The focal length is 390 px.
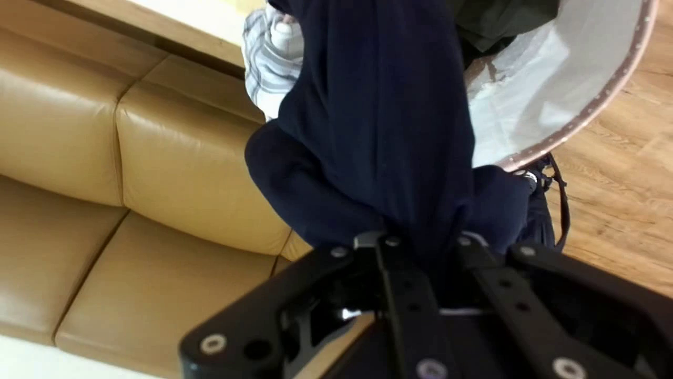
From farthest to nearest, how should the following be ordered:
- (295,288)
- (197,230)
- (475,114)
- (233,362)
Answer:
(197,230) > (475,114) > (295,288) > (233,362)

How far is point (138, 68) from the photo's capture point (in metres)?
1.088

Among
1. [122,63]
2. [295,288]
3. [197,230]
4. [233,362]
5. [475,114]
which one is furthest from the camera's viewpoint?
[197,230]

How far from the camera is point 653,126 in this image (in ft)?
4.532

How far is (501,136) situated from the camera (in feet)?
1.690

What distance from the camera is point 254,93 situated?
448mm

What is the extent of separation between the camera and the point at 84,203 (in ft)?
4.309

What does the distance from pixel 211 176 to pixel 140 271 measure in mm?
431

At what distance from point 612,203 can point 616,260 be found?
38.8cm

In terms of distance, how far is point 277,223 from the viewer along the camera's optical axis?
125.9 cm

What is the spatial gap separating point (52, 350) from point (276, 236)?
0.791 m

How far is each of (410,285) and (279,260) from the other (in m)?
1.356

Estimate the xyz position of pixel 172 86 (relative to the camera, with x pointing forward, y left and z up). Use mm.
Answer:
(1087, 470, 293)

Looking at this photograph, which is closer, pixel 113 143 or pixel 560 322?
pixel 560 322

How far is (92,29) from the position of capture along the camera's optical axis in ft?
3.708

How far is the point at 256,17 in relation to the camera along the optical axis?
44.1 cm

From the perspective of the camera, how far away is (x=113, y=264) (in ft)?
4.121

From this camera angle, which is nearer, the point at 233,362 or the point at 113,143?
the point at 233,362

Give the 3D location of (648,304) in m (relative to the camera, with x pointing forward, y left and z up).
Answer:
(0.097, -0.078, -0.029)

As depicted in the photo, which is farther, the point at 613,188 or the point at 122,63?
the point at 613,188

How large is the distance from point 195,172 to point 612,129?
1456 mm

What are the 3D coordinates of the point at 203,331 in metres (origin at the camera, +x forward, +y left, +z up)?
(0.087, 0.031, -0.032)

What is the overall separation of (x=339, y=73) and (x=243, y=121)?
1.001m
